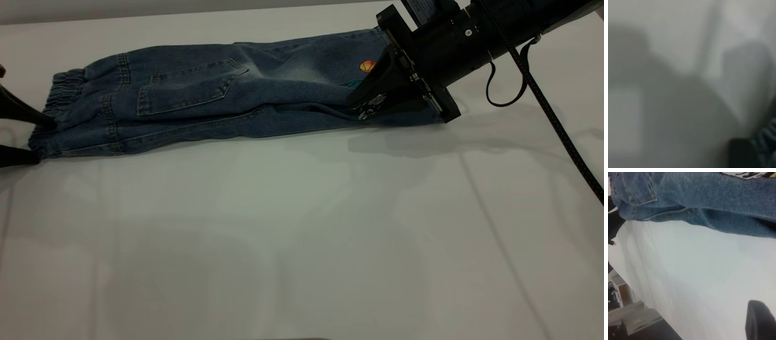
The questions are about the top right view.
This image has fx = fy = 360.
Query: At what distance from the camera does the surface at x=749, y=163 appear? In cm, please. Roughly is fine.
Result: 11 cm
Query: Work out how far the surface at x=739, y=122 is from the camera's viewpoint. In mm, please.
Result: 129 mm
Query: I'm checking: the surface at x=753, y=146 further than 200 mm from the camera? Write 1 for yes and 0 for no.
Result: 0
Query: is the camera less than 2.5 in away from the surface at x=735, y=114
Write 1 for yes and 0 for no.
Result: 0
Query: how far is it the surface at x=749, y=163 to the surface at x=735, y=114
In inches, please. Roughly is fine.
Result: 1 in
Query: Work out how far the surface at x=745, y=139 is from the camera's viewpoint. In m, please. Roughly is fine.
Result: 0.13 m
